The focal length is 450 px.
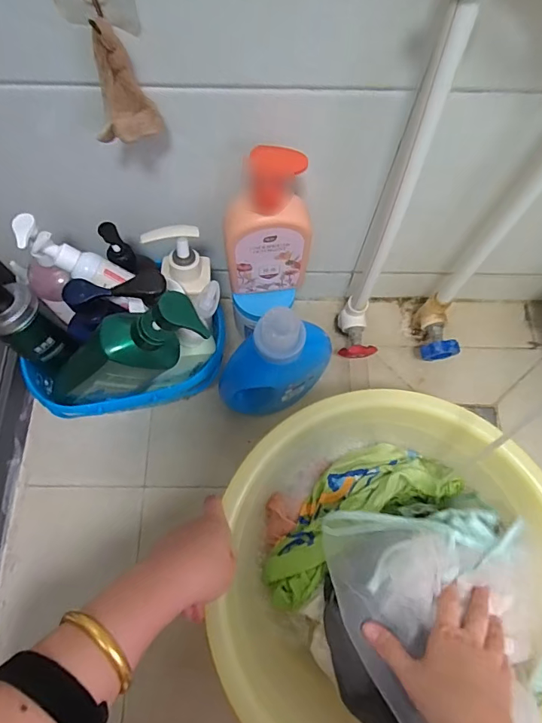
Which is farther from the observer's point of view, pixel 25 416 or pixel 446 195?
pixel 25 416

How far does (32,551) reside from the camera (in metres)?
0.604

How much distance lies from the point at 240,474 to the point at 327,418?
117mm

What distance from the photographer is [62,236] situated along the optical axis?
578 millimetres

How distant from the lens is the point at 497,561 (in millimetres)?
463

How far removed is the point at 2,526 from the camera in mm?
600

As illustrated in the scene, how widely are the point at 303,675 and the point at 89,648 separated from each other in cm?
35.2

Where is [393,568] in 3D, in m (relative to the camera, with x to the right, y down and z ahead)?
(0.124, 0.210, 0.452)

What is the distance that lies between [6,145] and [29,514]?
0.474 m

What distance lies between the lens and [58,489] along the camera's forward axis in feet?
2.095

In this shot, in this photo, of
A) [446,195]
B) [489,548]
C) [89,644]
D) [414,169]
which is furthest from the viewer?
[446,195]

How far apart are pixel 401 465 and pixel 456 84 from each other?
0.419 meters

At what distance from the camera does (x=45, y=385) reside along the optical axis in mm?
585

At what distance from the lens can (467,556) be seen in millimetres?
480

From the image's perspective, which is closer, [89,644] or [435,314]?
[89,644]

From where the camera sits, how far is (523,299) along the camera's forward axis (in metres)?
0.739

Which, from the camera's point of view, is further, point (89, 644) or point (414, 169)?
point (414, 169)

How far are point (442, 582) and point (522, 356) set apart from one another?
42.2 cm

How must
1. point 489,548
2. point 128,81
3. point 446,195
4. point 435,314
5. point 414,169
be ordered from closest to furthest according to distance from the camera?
1. point 128,81
2. point 414,169
3. point 489,548
4. point 446,195
5. point 435,314

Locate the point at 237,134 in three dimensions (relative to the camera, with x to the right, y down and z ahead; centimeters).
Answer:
(-3.8, -25.8, 50.7)

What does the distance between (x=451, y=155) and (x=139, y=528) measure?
23.88 inches

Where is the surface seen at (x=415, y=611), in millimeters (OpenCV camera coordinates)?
(139, 242, 430)

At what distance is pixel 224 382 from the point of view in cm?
55.5
